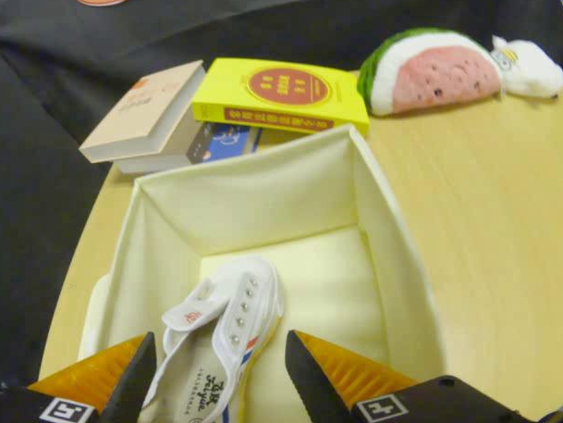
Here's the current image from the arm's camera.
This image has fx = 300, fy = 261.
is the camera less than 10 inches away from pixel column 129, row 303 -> yes
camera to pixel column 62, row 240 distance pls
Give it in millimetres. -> 659 millimetres
